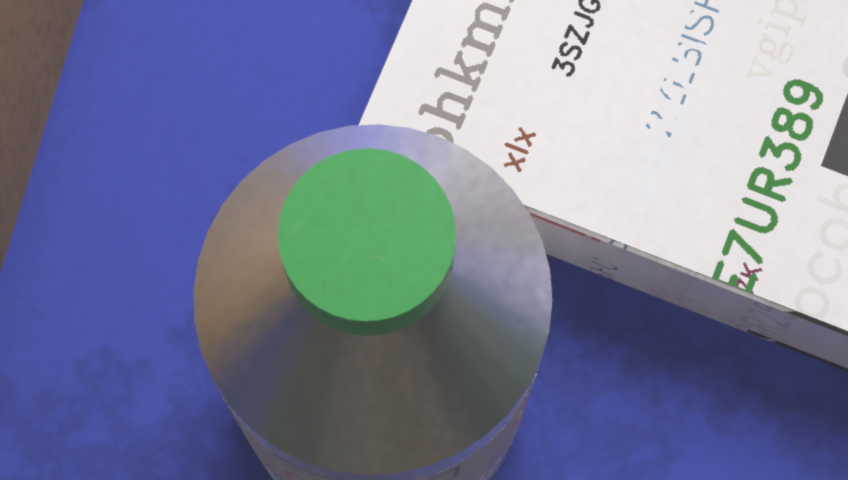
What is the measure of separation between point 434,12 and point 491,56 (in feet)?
0.06

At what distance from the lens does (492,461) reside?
431 millimetres

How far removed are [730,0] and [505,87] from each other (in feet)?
0.20

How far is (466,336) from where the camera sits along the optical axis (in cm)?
35.2

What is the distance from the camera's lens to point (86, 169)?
1.629ft

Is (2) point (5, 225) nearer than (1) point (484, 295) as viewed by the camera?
No

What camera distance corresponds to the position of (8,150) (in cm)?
47.0

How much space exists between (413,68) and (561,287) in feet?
0.22

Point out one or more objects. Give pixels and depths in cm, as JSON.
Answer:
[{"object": "bottle", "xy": [374, 308], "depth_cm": 32.4}]

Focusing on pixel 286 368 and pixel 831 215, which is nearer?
pixel 286 368

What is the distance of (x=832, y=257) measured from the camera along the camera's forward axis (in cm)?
45.8

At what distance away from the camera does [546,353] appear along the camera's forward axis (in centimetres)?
48.5

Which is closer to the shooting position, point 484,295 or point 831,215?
point 484,295

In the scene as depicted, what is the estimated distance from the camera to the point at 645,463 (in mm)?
479

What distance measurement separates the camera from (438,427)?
361 millimetres

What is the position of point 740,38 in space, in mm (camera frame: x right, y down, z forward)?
(77, -49, 471)

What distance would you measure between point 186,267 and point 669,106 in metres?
0.13

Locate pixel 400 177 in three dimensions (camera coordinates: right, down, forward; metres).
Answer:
(-0.004, -0.011, 0.329)
